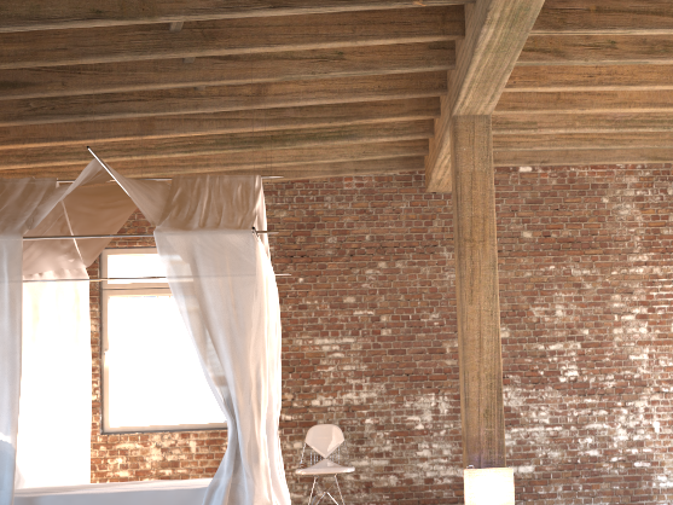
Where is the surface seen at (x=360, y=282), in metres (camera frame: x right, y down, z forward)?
(0.24, 0.29, 10.48)

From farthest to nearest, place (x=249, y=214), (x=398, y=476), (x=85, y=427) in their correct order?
1. (x=398, y=476)
2. (x=85, y=427)
3. (x=249, y=214)

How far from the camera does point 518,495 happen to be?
10107 mm

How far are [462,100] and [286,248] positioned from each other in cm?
333

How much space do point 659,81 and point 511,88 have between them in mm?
1171

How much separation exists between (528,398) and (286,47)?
15.4ft

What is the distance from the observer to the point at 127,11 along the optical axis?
655cm

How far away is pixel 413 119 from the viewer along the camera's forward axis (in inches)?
351

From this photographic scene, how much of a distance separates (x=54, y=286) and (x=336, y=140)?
2653 millimetres

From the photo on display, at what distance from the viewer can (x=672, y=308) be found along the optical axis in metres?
10.4

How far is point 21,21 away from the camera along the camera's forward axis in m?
6.54

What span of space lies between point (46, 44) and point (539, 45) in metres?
3.35

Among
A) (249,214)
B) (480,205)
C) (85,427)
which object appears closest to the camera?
(249,214)

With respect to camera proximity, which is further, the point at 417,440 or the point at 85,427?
the point at 417,440

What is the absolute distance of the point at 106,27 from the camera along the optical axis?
7.15 metres

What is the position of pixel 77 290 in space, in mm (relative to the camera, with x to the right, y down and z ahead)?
(-2047, 315, 8727)

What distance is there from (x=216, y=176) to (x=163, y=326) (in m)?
3.02

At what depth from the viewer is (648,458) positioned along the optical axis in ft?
33.3

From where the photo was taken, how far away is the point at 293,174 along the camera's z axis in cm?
1060

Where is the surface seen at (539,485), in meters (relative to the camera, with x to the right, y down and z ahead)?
(1.98, 2.26, 10.12)

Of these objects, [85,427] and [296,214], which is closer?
[85,427]

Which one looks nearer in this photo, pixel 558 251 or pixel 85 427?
pixel 85 427

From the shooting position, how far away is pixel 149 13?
21.5 feet
